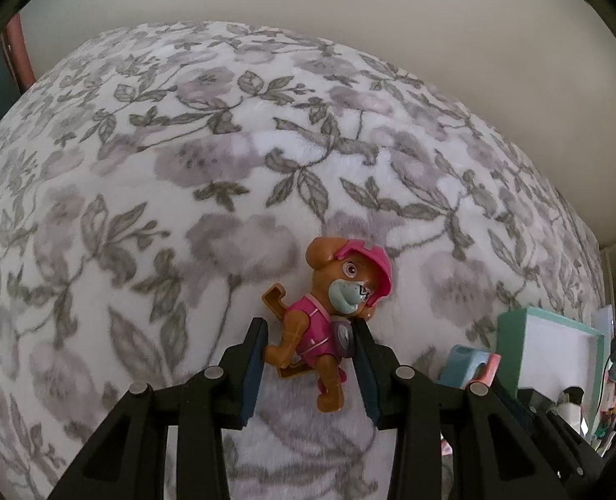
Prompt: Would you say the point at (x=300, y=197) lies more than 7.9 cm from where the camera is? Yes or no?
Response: yes

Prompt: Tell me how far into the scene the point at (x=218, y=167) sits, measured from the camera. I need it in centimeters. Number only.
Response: 16.2

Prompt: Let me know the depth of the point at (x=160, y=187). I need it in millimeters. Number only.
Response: 149

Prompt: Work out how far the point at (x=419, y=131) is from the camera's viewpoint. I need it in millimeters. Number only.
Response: 221

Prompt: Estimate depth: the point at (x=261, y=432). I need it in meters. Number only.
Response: 0.110

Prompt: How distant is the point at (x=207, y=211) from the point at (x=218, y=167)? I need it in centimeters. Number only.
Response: 3.4

